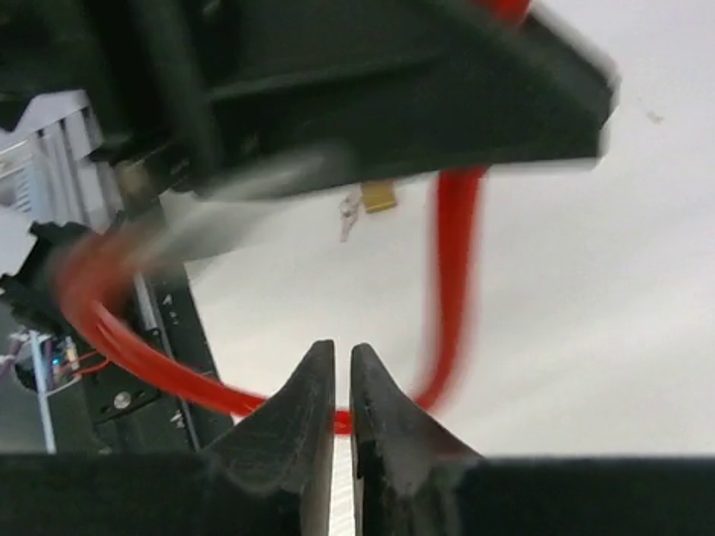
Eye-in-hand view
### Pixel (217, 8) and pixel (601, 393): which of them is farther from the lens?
pixel (601, 393)

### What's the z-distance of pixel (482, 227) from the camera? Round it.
0.57 m

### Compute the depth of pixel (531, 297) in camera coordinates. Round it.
0.53 m

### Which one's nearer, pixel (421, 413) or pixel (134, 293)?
pixel (421, 413)

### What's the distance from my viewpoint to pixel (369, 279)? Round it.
0.57 m

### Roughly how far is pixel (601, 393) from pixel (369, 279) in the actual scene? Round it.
0.22 m

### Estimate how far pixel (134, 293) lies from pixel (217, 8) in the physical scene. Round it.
0.53 m

